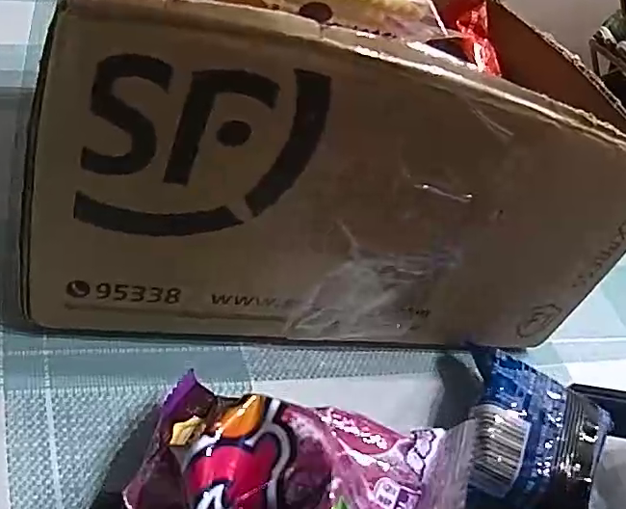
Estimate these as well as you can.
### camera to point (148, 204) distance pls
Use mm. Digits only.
152

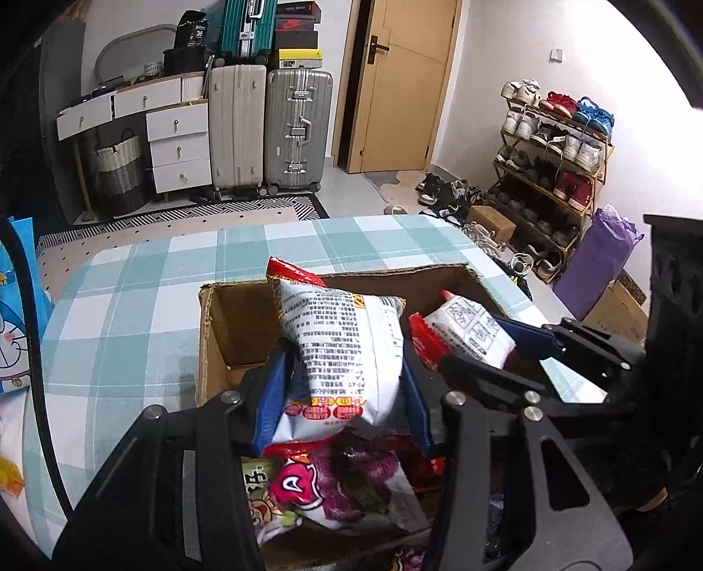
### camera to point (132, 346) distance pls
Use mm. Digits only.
270

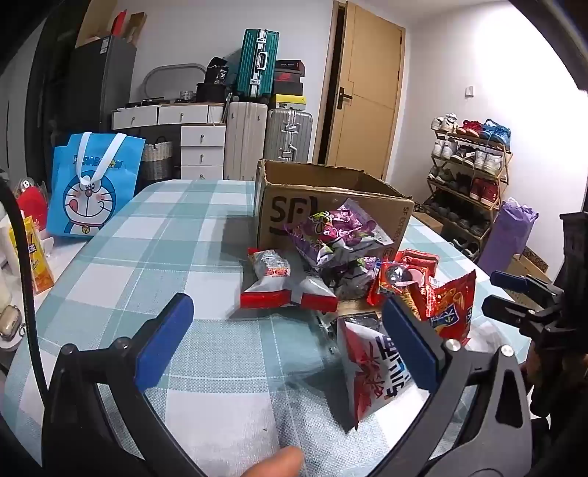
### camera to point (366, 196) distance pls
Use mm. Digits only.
331

